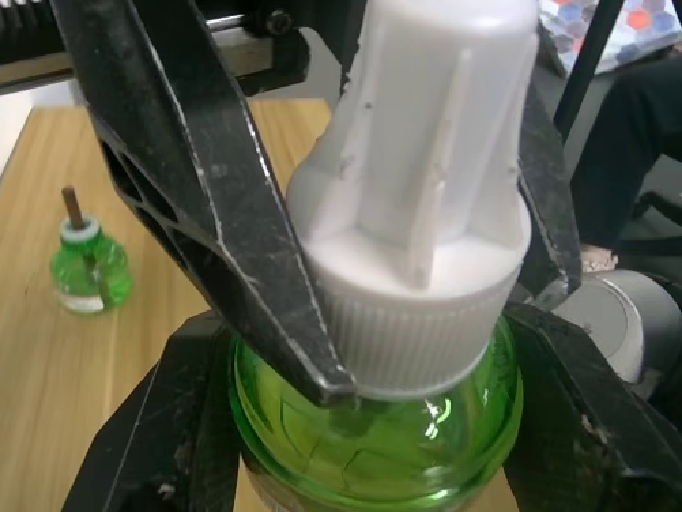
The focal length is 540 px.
Input: Estimate the distance that separates the spot at pixel (198,460) and the liquid bottle near (87,266).
a: 0.179 meters
b: 0.266 meters
Output: b
Input: Give an estimate of the distance between the spot at pixel (11,499) and the spot at pixel (504,394).
a: 0.388 meters
b: 0.167 meters
c: 0.254 meters
d: 0.109 meters
Output: c
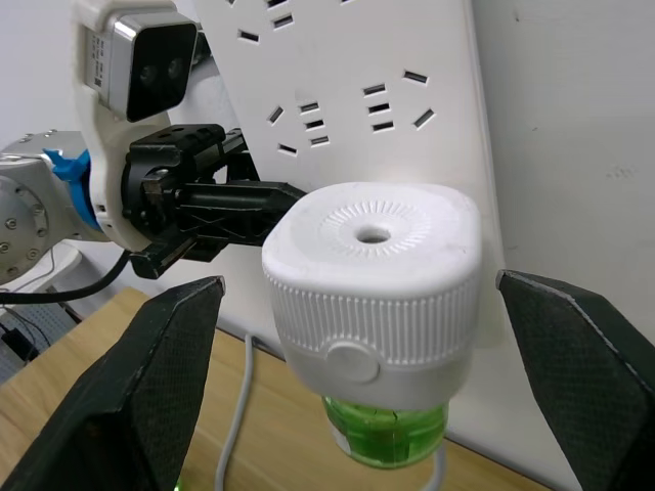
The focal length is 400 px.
Input: Estimate the distance that separates the translucent green liquid bottle near (384,435) and the mosquito repellent heater near (374,297).
a: 0.060 meters
b: 0.126 meters
Output: a
Input: Give an estimate of the distance between the spot at pixel (478,459) and the spot at pixel (526,330).
a: 0.165 meters
b: 0.098 meters
c: 0.276 meters
d: 0.463 meters
Output: c
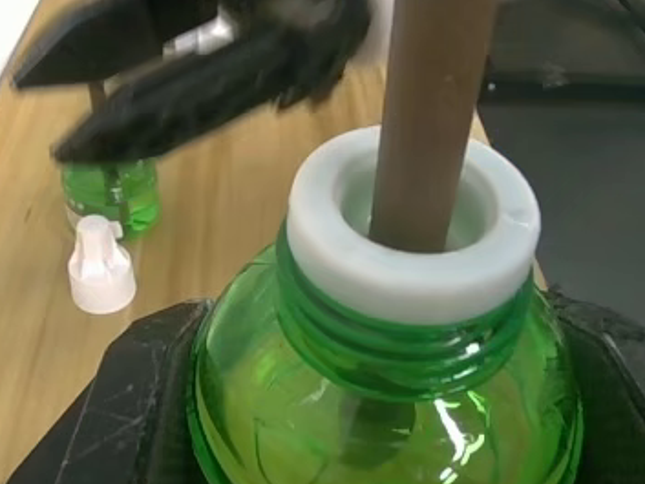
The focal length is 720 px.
Input: Estimate the distance that separates the white cap near (103,269) and the liquid bottle near (388,441).
a: 0.055 meters
b: 0.146 meters
c: 0.238 meters
d: 0.090 meters
Output: c
Input: Give an estimate of the distance between the spot at pixel (192,242) and the spot at pixel (591,375).
a: 0.179 meters
b: 0.273 meters
c: 0.630 meters
d: 0.415 meters
Output: b
